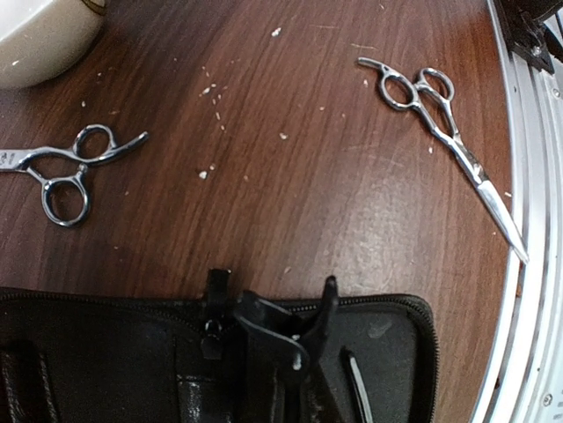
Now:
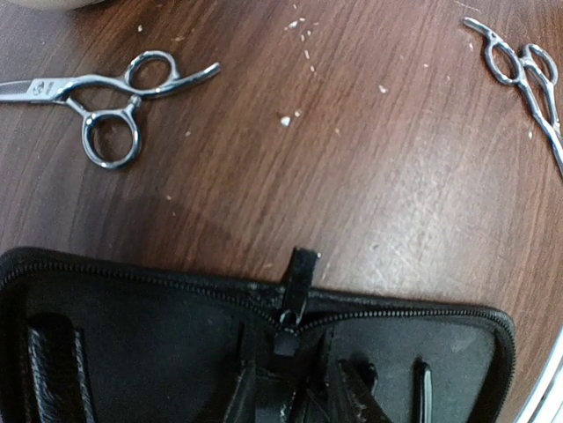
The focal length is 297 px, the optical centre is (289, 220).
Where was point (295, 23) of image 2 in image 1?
[207, 89]
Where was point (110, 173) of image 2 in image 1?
[67, 230]
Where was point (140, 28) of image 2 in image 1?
[83, 104]
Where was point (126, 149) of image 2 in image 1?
[78, 209]
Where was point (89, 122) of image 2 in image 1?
[47, 188]
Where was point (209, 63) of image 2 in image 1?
[140, 131]
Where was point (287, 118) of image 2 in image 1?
[204, 172]
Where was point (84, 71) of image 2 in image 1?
[39, 143]
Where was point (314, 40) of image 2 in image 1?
[224, 103]
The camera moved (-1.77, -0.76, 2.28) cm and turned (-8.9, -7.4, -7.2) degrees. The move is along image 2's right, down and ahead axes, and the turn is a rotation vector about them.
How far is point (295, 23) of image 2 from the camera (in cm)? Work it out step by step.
In image 1: (207, 89)
Lens distortion: too large to triangulate
Estimated depth ≈ 11.4 cm
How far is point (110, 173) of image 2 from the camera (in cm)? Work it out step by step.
In image 1: (67, 230)
Lens distortion: too large to triangulate
Estimated depth ≈ 11.0 cm
